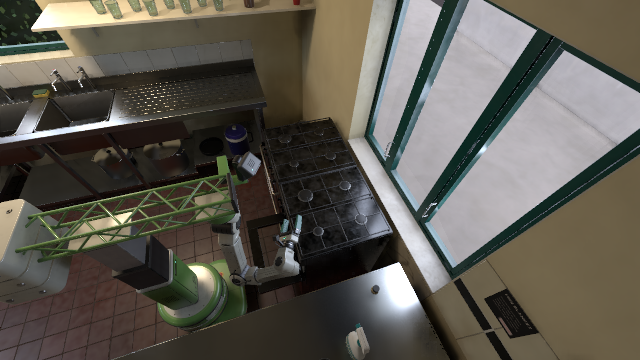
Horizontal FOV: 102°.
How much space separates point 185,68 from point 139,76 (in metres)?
0.402

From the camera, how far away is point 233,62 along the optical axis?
254.9cm

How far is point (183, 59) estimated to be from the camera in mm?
2399

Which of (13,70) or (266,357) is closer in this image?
(266,357)

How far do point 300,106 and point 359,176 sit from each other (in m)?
1.733

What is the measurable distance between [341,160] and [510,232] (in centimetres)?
114.1

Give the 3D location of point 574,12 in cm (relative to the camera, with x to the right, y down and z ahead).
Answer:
(55.7, -36.7, 57.2)

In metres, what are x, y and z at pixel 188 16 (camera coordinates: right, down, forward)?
(-0.916, -1.138, 1.818)

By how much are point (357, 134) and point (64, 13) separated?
7.115ft

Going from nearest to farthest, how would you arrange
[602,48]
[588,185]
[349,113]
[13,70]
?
[602,48] → [588,185] → [349,113] → [13,70]

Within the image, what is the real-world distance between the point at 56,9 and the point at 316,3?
1.804 meters

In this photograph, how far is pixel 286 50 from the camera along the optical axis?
2.644 meters

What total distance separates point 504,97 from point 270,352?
1.380 m

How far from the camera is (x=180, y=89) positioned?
2.363 metres

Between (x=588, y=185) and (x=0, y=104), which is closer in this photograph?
(x=588, y=185)

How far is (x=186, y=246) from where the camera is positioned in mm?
2373

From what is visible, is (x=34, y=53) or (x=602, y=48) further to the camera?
(x=34, y=53)

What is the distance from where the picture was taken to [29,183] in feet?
8.371

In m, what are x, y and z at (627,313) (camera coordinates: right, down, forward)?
(0.711, 0.309, 0.604)

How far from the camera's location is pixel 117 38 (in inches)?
83.66

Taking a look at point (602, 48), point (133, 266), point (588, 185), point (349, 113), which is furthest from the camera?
point (349, 113)

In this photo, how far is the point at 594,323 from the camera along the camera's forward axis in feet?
2.212

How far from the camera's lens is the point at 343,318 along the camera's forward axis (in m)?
1.256
